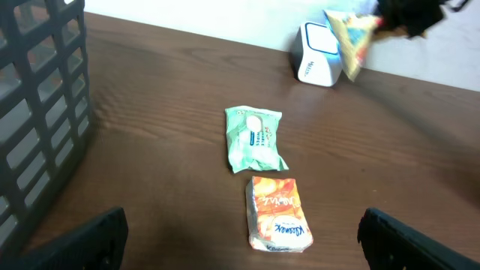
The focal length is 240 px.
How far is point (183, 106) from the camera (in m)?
0.359
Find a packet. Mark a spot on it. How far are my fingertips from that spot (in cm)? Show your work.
Where the fingertips would meet: pixel (239, 221), depth ≈ 9.5 cm
Packet: pixel (252, 123), depth ≈ 31.7 cm
Forward = object depth - fingertip depth = 31.7 - 9.5 = 22.2 cm
Right of the fingertips ≈ 1.5 cm
Down from the fingertips ≈ -4.9 cm
Total distance = √(forward² + right² + down²) = √(22.2² + 1.5² + (-4.9)²) = 22.8 cm
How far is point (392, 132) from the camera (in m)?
0.451
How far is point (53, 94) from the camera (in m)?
0.166
